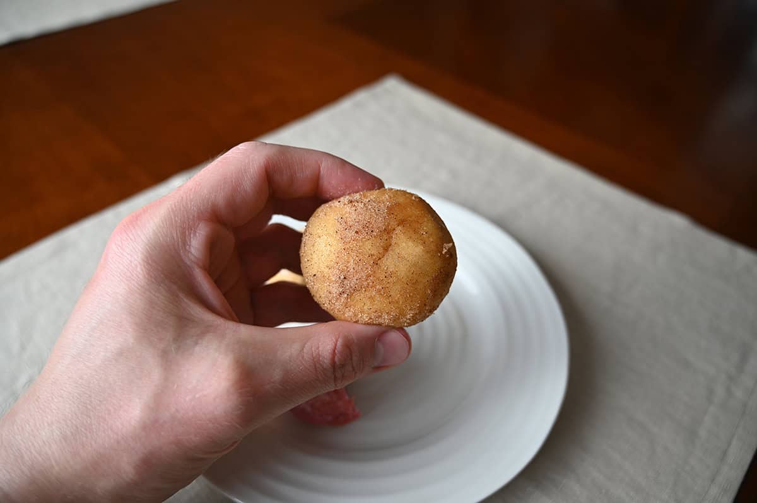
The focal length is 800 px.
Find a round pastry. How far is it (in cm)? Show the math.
Position in the image: (378, 258)
Opposite edges: (299, 247), (455, 268)
Apparent span = sqrt((455 - 299)**2 + (268 - 247)**2) = 157 px
Actual span ~ 4.7 cm
Depth = focal length * actual span / apparent span = 800 * 4.7 / 157 = 23.9 cm
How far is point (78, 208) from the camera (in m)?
0.346
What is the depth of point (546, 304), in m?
0.291
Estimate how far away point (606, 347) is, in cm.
30.1
